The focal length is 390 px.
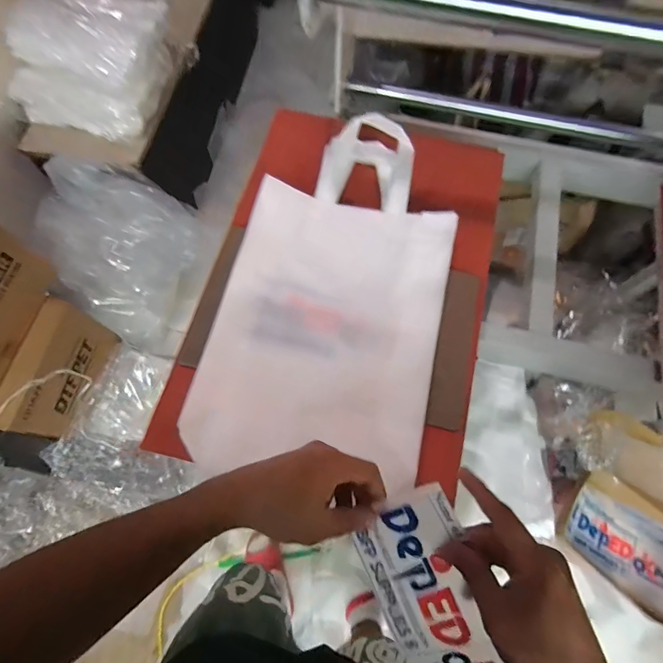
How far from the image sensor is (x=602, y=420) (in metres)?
0.92

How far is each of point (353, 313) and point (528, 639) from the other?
1.266 feet

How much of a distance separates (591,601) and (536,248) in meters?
1.04

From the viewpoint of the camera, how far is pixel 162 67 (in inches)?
47.71

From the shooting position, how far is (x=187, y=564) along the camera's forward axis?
125.0 cm

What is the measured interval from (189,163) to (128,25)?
0.57 m

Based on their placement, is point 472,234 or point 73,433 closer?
point 472,234

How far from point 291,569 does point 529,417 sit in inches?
35.10

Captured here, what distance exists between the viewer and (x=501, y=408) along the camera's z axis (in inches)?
34.96

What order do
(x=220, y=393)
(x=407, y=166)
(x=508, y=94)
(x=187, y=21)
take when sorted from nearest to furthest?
(x=220, y=393) < (x=407, y=166) < (x=187, y=21) < (x=508, y=94)

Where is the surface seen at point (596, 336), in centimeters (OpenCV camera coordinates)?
(67.7, 1.3, 100.2)

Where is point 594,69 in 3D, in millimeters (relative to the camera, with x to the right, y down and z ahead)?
(572, -570, 853)

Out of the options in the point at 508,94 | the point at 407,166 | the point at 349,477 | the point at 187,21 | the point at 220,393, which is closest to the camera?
the point at 349,477

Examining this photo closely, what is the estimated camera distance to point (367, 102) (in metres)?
1.10

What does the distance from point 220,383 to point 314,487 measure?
0.22 m

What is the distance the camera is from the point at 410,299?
1.787 feet

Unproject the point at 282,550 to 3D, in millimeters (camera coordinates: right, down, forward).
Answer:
(-162, 724, 1294)

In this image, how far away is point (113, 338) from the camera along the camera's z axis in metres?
1.41

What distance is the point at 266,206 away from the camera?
573 millimetres

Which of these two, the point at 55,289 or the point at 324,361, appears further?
the point at 55,289

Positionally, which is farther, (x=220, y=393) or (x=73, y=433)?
(x=73, y=433)

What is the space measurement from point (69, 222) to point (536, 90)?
1798mm

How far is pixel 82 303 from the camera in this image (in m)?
1.29
